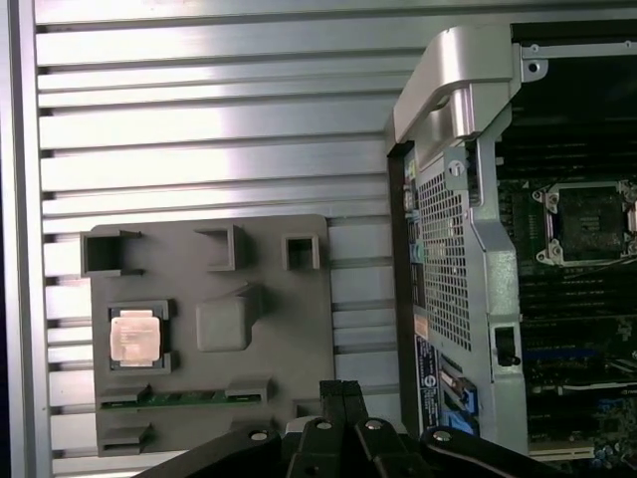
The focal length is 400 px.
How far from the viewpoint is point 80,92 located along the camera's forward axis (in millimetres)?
371

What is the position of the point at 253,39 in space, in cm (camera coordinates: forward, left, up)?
(37.5, 6.0, 19.4)

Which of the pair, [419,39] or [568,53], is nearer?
[568,53]

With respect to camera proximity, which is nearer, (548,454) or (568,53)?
(568,53)

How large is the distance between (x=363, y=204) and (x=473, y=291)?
171 millimetres

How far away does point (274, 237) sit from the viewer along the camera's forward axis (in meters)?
0.365

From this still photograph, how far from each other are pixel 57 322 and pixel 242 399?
19.1 cm

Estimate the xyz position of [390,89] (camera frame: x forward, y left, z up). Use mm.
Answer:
(375, -71, 147)

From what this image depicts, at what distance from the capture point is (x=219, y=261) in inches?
14.28

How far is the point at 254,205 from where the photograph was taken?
1.217 ft

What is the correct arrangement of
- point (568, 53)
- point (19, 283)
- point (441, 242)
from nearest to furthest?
point (568, 53) → point (441, 242) → point (19, 283)

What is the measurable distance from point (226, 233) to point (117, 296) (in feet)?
0.390

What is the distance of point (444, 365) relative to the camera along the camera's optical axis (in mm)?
329

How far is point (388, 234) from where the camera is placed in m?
0.372

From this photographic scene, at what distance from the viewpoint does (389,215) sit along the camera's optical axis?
14.65 inches

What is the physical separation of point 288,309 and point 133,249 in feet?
0.500

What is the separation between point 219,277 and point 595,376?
313 mm

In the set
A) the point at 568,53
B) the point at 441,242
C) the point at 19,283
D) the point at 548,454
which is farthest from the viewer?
the point at 19,283

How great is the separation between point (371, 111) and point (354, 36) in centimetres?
7.4

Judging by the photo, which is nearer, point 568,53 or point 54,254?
point 568,53

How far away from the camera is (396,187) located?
1.160ft

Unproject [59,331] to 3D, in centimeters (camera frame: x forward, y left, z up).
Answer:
(36.5, 24.0, -8.2)

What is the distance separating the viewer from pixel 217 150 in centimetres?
37.1
